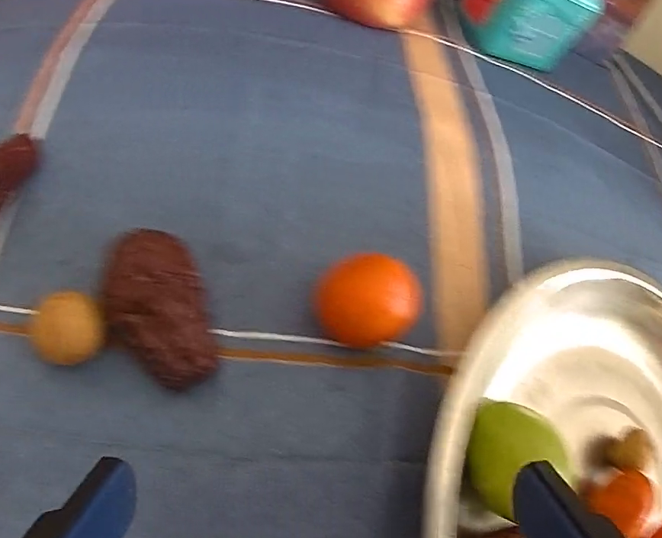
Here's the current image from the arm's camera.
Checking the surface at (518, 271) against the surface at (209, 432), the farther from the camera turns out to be the surface at (518, 271).
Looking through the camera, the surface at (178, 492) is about 137mm away.
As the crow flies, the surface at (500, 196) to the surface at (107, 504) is 219mm.
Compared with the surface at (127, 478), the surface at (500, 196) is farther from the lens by 140mm.
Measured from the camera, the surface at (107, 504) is 80mm away.
